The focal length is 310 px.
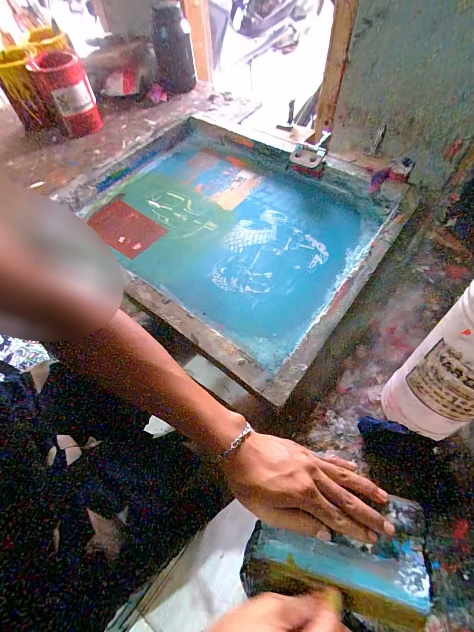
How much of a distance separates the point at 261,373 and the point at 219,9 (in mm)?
1978

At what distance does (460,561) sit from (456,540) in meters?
0.017

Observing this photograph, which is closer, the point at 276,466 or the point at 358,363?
the point at 276,466

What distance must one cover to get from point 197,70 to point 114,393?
3.202 ft

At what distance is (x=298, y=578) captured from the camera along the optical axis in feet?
0.951

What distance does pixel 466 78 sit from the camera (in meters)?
0.544

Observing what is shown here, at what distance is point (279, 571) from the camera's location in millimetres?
292

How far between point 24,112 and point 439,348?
37.19 inches

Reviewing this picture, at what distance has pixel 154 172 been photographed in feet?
2.132

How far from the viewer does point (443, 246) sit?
52.0 centimetres

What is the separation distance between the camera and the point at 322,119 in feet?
2.454

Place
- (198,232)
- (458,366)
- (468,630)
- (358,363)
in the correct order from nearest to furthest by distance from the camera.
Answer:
(458,366), (468,630), (358,363), (198,232)

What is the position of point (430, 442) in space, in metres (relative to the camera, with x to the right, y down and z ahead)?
(0.226, 0.148, 0.362)

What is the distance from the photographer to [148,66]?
33.12 inches

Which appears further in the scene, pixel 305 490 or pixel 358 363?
pixel 358 363

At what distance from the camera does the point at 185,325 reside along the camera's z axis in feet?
1.380

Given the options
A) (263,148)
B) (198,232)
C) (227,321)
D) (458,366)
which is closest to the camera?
(458,366)

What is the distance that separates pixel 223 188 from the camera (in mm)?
622

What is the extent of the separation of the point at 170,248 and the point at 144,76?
59.1 centimetres

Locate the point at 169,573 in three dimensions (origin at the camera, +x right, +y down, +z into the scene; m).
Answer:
(-0.183, 0.692, 0.834)

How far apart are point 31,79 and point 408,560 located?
1026mm

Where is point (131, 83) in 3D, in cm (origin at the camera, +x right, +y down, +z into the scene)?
(-27.8, -61.2, 81.6)

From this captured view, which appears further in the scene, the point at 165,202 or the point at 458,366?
the point at 165,202
